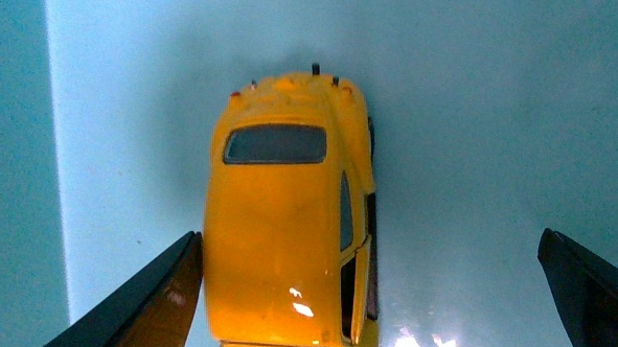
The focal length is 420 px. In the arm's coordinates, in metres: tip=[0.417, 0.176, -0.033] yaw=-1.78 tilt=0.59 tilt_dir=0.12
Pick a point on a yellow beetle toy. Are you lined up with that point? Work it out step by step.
Yellow beetle toy: at (282, 246)
Spot straight below the gripper: (365, 234)
Gap right in the picture ≈ -0.015 m
Gap up in the picture ≈ 0.000 m
Picture right, in the arm's axes = (cos(yaw), sin(yaw)) = (cos(-1.78), sin(-1.78)) = (-0.208, -0.978)
Picture up, in the arm's axes = (-sin(yaw), cos(yaw)) = (0.978, -0.208)
Move = gap right · picture right + gap up · picture up = -0.015 · (-0.208, -0.978) + 0.000 · (0.978, -0.208) = (0.003, 0.015) m
Target = tip + move = (0.417, 0.176) + (0.003, 0.015) = (0.420, 0.191) m
Length of the move = √(0.003² + 0.015²) = 0.015 m
Lined up (within 0.02 m)? 0.015 < 0.02, so yes
